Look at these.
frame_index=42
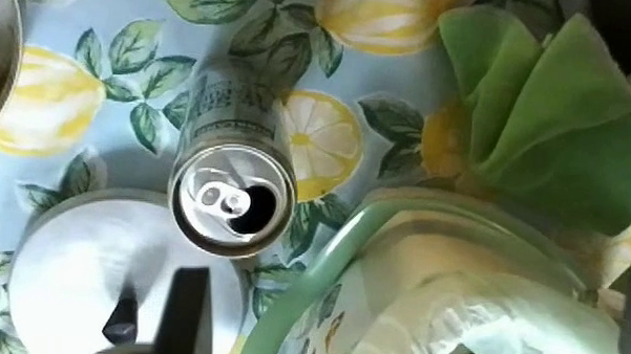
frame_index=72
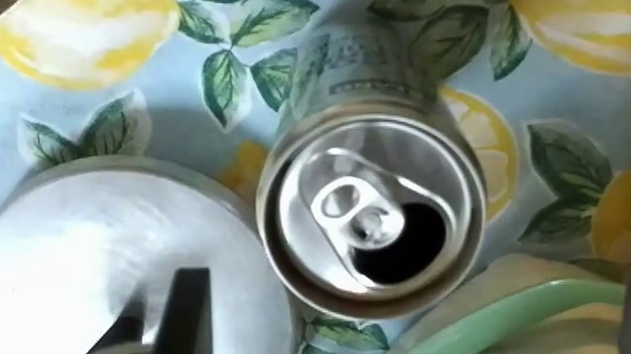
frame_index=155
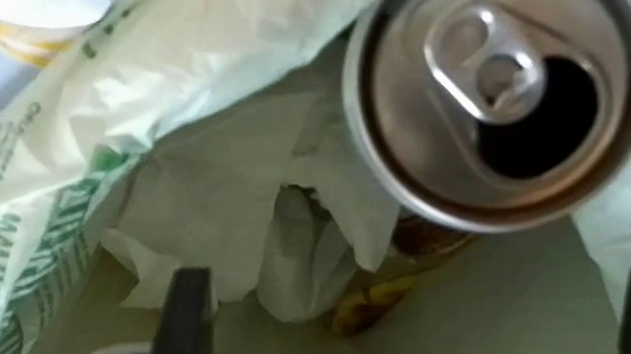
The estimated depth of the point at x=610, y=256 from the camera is 20.1 cm.
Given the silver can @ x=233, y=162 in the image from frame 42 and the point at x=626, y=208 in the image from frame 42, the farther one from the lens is the point at x=626, y=208 in the image from frame 42.
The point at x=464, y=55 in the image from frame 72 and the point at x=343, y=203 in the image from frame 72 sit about 16.4 cm from each other.
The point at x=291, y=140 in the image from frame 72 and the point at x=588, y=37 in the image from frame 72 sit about 18.6 cm from each other.
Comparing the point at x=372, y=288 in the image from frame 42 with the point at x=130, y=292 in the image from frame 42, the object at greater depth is the point at x=130, y=292 in the image from frame 42.
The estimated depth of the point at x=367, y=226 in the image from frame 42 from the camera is 40.4 cm.
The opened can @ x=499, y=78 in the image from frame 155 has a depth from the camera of 14.1 cm.
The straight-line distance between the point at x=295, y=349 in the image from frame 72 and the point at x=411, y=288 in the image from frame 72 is 18.0 cm.
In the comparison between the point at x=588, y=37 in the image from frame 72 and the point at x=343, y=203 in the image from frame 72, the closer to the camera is the point at x=343, y=203 in the image from frame 72.
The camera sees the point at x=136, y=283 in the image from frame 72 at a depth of 33.7 cm.
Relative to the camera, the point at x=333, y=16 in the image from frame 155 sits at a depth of 13.5 cm.
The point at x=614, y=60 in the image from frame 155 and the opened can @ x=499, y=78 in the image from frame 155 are 2.1 cm apart.
